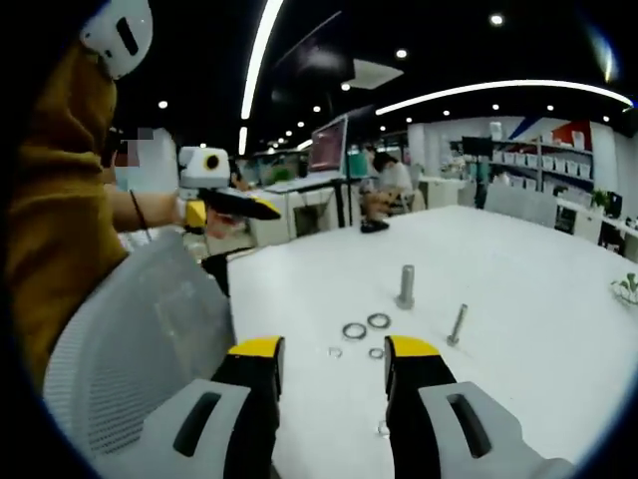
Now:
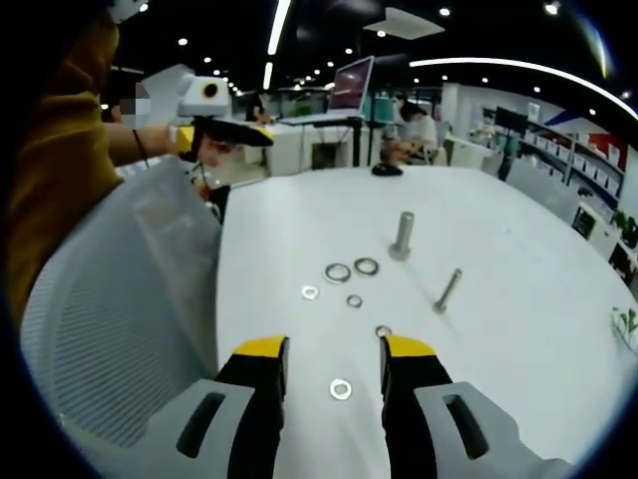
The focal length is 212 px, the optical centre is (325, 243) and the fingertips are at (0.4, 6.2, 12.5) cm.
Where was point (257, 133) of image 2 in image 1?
[262, 206]
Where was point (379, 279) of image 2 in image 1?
[392, 330]
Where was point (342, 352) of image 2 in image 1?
[369, 402]
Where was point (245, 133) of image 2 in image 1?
[250, 206]
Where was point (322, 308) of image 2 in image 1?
[347, 364]
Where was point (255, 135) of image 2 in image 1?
[260, 208]
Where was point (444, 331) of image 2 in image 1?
[459, 359]
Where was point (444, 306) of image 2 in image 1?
[456, 339]
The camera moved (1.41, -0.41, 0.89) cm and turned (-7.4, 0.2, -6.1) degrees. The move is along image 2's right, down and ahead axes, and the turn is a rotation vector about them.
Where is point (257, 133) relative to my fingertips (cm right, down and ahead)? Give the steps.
Match in image 1: (262, 206)
Lens distortion: too large to triangulate
Depth by eye ~ 23.4 cm
Right of the camera ~ -8.7 cm
Down from the camera ~ -14.1 cm
From the fingertips = (right, down, depth) - fingertips = (-8.7, -14.1, 23.4) - (0.4, 6.2, 12.5) = (-9.1, -20.3, 10.9) cm
Would closing now pinch that exact spot? no
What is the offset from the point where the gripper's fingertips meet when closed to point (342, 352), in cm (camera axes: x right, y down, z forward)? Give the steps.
Match in image 1: (369, 402)
Lens distortion: too large to triangulate
Depth by eye ~ 17.9 cm
Right of the camera ~ 1.6 cm
Down from the camera ~ 10.1 cm
From the fingertips = (right, down, depth) - fingertips = (1.6, 10.1, 17.9) - (0.4, 6.2, 12.5) = (1.2, 3.9, 5.4) cm
Would closing now pinch that exact spot? no
